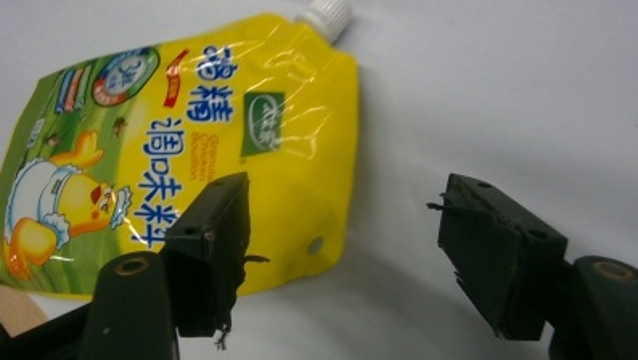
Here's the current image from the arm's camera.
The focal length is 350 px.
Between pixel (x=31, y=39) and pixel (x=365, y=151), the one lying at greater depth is pixel (x=31, y=39).
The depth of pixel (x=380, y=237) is 144 millimeters.
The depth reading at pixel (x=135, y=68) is 180 millimeters.
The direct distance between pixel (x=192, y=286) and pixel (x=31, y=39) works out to 308 millimeters.
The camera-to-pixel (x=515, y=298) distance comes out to 70 millimeters.
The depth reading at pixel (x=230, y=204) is 83 millimeters.
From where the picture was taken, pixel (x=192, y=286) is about 70 millimeters away.
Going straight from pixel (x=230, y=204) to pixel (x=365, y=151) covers 89 millimeters.
